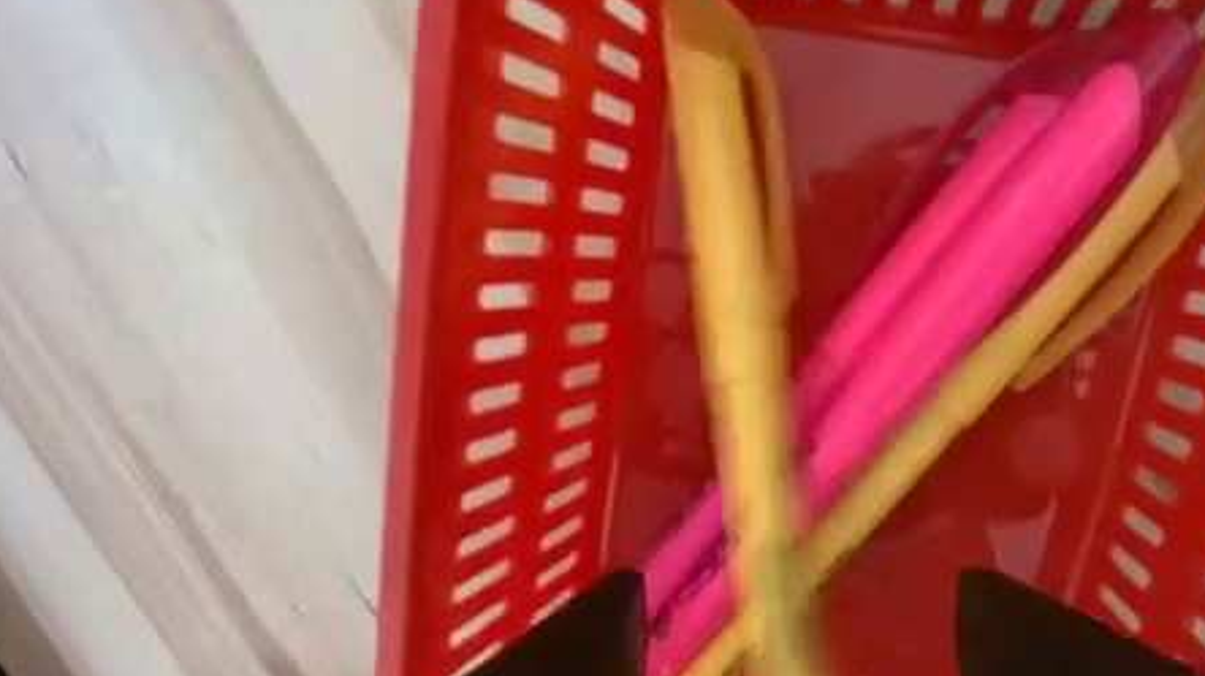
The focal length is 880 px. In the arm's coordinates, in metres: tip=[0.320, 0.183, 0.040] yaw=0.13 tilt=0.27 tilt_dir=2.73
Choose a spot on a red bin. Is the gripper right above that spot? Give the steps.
Red bin: pixel (498, 373)
Where the gripper would land: (844, 527)
Error right in the image ~ -0.044 m
Error up in the image ~ 0.029 m
Image right, in the arm's axes = (cos(yaw), sin(yaw)) = (cos(0.13), sin(0.13)) = (0.992, 0.130)
Image up, in the arm's axes = (-sin(yaw), cos(yaw)) = (-0.130, 0.992)
Move = error right * image right + error up * image up = -0.044 * (0.992, 0.130) + 0.029 * (-0.130, 0.992) = (-0.047, 0.023) m
New position = tip + move = (0.320, 0.183) + (-0.047, 0.023) = (0.273, 0.206) m
Length of the move = sqrt((-0.047)**2 + 0.023**2) = 0.052 m
Lined up (within 0.02 m)? 0.052 >= 0.02, so no
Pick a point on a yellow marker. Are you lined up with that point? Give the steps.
Yellow marker: pixel (744, 397)
Where the gripper would land: (844, 527)
Error right in the image ~ -0.015 m
Error up in the image ~ 0.023 m
Image right, in the arm's axes = (cos(yaw), sin(yaw)) = (cos(0.13), sin(0.13)) = (0.992, 0.130)
Image up, in the arm's axes = (-sin(yaw), cos(yaw)) = (-0.130, 0.992)
Move = error right * image right + error up * image up = -0.015 * (0.992, 0.130) + 0.023 * (-0.130, 0.992) = (-0.018, 0.021) m
New position = tip + move = (0.320, 0.183) + (-0.018, 0.021) = (0.302, 0.204) m
Length of the move = sqrt((-0.018)**2 + 0.021**2) = 0.028 m
Lined up (within 0.02 m)? 0.028 >= 0.02, so no
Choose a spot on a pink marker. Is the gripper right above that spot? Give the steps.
Pink marker: pixel (943, 289)
Where the gripper would land: (844, 527)
Error right in the image ~ 0.014 m
Error up in the image ~ 0.039 m
Image right, in the arm's axes = (cos(yaw), sin(yaw)) = (cos(0.13), sin(0.13)) = (0.992, 0.130)
Image up, in the arm's axes = (-sin(yaw), cos(yaw)) = (-0.130, 0.992)
Move = error right * image right + error up * image up = 0.014 * (0.992, 0.130) + 0.039 * (-0.130, 0.992) = (0.009, 0.041) m
New position = tip + move = (0.320, 0.183) + (0.009, 0.041) = (0.329, 0.224) m
Length of the move = sqrt(0.009**2 + 0.041**2) = 0.042 m
Lined up (within 0.02 m)? 0.042 >= 0.02, so no
